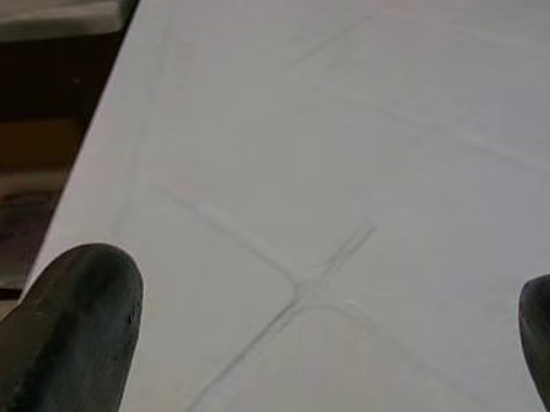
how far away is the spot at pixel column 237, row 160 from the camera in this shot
I'd say 25.9 centimeters.
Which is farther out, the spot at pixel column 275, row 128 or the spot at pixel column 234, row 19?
That would be the spot at pixel column 234, row 19.
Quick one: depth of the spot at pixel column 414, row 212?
Looks like 21.8 centimeters.
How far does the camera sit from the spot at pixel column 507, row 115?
I'd say 27.0 centimeters.
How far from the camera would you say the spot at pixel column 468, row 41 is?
34.2 centimeters from the camera.
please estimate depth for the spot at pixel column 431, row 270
It's 19.3 centimeters away.
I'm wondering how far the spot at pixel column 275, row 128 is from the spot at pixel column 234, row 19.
Best guess: 15.5 centimeters.
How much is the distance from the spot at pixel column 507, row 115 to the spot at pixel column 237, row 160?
12.5 centimeters
